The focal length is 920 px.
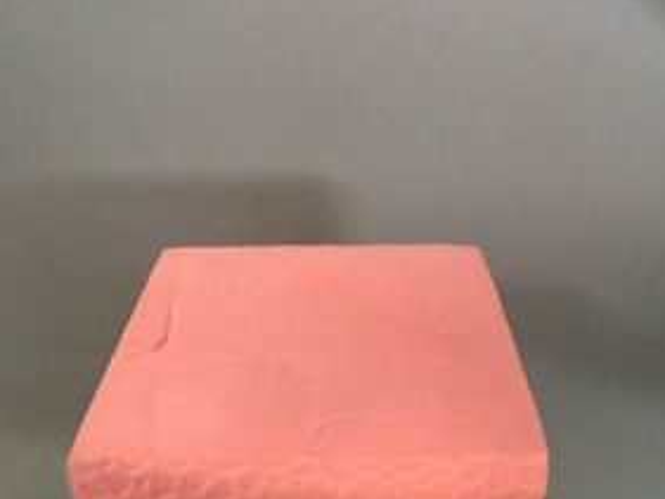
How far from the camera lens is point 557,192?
23.0cm

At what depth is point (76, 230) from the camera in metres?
0.227

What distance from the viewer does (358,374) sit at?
5.06 inches

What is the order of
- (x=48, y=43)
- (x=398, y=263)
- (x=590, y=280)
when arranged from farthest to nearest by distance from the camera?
(x=590, y=280) > (x=48, y=43) > (x=398, y=263)

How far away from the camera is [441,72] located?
0.718 feet

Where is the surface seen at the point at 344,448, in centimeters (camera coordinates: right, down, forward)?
(0.2, 2.4, 11.5)

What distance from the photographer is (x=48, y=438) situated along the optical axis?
245mm

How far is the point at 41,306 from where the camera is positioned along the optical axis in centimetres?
23.3

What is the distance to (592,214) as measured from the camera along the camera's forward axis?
0.763 feet

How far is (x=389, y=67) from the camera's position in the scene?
0.218 meters

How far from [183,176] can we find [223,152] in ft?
0.037

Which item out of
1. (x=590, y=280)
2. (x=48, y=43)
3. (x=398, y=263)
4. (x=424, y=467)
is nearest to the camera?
(x=424, y=467)

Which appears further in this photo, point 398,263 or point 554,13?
point 554,13

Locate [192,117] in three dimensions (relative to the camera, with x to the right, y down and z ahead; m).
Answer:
(-0.033, -0.032, 0.219)

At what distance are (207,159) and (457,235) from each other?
0.065 meters

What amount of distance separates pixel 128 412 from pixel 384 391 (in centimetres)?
3.4

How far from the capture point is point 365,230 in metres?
0.231

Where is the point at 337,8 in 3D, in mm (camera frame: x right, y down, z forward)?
(1, -57, 213)

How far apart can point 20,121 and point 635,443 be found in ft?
0.600

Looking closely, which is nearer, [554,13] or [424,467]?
[424,467]

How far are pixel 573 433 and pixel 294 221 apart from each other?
9.9cm

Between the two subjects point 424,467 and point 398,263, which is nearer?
point 424,467

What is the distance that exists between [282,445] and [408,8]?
130mm
